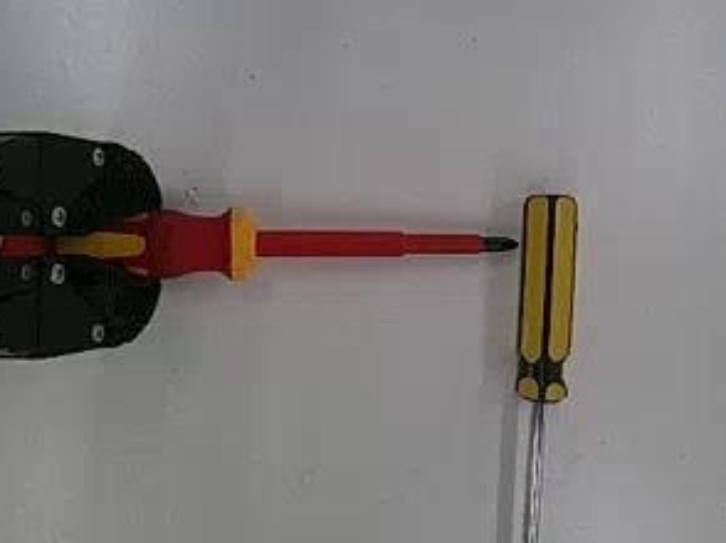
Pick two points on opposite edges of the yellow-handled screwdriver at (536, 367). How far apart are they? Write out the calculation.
True size ≈ 1.4 cm
Edges: (519, 367), (561, 369)
Apparent size = √((561 − 519)² + (369 − 367)²) = 42 px
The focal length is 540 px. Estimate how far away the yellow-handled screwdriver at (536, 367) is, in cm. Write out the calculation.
Distance = focal length × true size ÷ apparent size = 540 × 1.4 ÷ 42 = 18.0 cm
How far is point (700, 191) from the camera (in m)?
0.213
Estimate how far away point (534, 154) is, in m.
0.206
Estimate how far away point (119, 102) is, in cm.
19.0
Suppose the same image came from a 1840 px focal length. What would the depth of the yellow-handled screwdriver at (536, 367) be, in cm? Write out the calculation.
Distance = focal length × true size ÷ apparent size = 1840 × 1.4 ÷ 42 = 61.3 cm
